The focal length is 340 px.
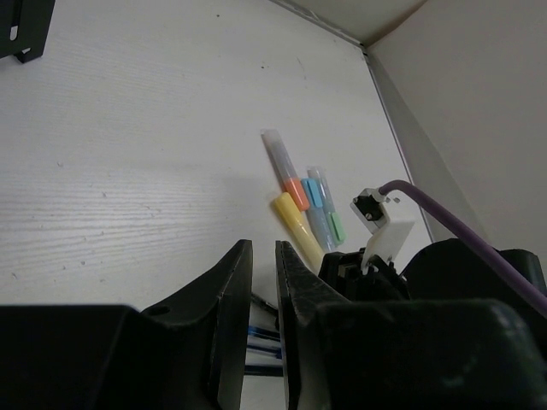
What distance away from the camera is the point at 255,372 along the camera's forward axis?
12.75 inches

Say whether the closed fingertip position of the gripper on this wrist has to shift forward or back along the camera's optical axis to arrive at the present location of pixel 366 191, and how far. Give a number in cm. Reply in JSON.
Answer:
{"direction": "forward", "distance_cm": 14.5}

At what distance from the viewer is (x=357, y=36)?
0.82m

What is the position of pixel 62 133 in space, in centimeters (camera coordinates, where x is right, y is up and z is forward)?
(-18.2, 6.5, 28.2)

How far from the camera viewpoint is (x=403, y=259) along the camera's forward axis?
58.8 centimetres

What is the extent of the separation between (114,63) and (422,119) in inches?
26.41

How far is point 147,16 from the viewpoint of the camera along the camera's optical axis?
1.270 ft

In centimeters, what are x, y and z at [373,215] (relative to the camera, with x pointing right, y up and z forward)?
(8.3, -0.5, 28.4)

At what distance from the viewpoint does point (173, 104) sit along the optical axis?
1.212ft

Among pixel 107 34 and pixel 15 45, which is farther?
pixel 107 34

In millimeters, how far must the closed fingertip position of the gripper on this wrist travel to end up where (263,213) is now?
255

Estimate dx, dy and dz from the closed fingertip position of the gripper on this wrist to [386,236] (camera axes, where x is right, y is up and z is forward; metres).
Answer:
(0.098, -0.006, 0.129)

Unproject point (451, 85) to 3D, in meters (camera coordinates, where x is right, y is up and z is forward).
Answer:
(0.386, 0.272, 0.727)

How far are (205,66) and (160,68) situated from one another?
68mm

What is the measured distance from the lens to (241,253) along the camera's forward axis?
0.12 metres

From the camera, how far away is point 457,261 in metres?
0.20

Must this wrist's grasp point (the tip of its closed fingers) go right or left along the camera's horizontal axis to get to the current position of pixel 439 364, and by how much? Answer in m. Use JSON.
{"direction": "right", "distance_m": 0.021}

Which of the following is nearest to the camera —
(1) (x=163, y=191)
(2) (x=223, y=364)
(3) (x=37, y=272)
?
(2) (x=223, y=364)

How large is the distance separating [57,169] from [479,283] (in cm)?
31.3

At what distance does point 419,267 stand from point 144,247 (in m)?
0.22

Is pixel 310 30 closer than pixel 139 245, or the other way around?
pixel 139 245

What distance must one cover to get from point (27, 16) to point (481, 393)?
0.33 m

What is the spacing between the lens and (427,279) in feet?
0.66

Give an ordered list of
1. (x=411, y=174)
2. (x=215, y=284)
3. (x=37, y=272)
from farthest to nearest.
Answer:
(x=411, y=174) → (x=37, y=272) → (x=215, y=284)

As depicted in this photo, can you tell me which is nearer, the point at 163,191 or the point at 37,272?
the point at 37,272

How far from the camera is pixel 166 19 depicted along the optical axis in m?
0.41

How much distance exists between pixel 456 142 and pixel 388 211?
56.2 cm
